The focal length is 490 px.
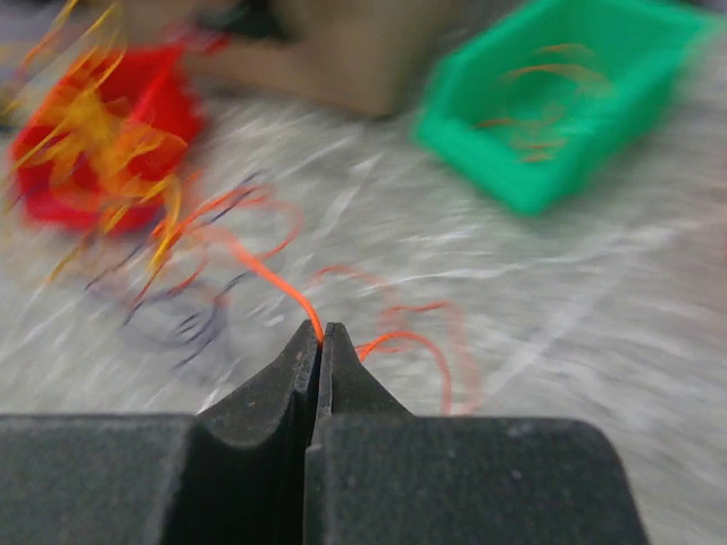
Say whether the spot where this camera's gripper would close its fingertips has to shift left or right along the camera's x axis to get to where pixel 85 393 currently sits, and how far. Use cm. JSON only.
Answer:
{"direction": "left", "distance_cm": 20.0}

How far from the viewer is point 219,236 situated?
1.393 feet

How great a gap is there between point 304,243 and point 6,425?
1.237 feet

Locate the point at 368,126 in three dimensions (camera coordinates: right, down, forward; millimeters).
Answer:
(4, -138, 467)

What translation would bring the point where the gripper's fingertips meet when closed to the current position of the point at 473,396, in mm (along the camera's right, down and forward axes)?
(82, 62, 171)

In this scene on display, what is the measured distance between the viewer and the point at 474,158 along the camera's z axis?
0.37m

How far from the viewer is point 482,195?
0.40 metres

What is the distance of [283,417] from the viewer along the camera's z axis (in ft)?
0.24

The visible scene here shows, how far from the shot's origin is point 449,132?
1.266ft

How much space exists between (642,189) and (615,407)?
175 millimetres

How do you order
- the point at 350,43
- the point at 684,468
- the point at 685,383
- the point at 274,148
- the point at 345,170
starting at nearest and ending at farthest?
the point at 684,468, the point at 685,383, the point at 350,43, the point at 345,170, the point at 274,148

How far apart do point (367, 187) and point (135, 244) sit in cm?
21.5

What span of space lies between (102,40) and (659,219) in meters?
0.59

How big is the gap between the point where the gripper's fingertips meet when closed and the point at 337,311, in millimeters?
220

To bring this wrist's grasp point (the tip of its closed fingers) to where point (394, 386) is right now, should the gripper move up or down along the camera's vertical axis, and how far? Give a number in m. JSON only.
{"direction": "down", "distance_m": 0.058}

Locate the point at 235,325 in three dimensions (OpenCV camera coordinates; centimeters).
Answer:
(-9.9, 4.0, 37.5)

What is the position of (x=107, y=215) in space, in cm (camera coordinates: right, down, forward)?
(-22.3, -5.0, 41.8)

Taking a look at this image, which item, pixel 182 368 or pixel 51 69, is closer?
pixel 182 368

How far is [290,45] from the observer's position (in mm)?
417

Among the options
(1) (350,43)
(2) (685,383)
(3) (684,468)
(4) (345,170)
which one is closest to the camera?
(3) (684,468)

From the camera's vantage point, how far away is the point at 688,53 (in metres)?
0.34

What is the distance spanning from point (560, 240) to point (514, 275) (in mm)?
46

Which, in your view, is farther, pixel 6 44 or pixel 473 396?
pixel 6 44

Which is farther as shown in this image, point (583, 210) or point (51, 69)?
point (51, 69)

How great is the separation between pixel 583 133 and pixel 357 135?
8.26 inches

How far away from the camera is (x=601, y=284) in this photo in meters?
0.35

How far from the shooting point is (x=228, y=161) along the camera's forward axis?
0.47 meters
